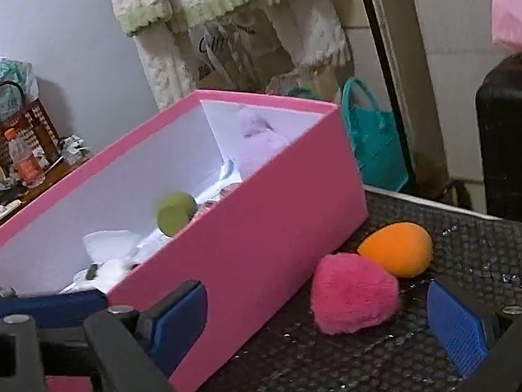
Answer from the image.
[request] Suppose the green ball stays put and the smooth orange egg-shaped sponge is blown away from it. Would the smooth orange egg-shaped sponge drift to the right in the photo?
[reply] yes
[request] Were the shaggy magenta pom-pom and the green ball swapped, would the camera then see the shaggy magenta pom-pom to the left or right of the green ball?
[reply] left
